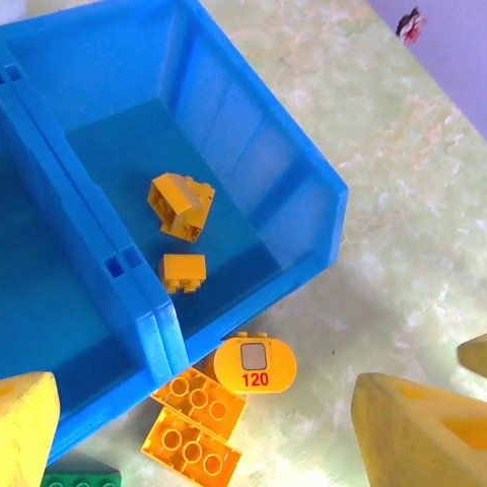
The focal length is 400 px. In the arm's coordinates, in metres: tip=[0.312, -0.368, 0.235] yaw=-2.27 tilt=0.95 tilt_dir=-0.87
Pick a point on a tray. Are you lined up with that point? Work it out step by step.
Tray: pixel (150, 340)
Going straight down, the gripper lands at: (140, 399)
Error right in the image ≈ 0.000 m
Error up in the image ≈ 0.028 m
Image right, in the arm's axes = (cos(yaw), sin(yaw)) = (cos(-2.27), sin(-2.27)) = (-0.644, -0.765)
Image up, in the arm's axes = (-sin(yaw), cos(yaw)) = (0.765, -0.644)
Move = error right × image right + error up × image up = 0.000 × (-0.644, -0.765) + 0.028 × (0.765, -0.644) = (0.021, -0.018) m
Target = tip + move = (0.312, -0.368) + (0.021, -0.018) = (0.333, -0.386) m
Distance to move = √(0.021² + (-0.018)²) = 0.028 m
Lined up (within 0.02 m)? 0.028 ≥ 0.02, so no
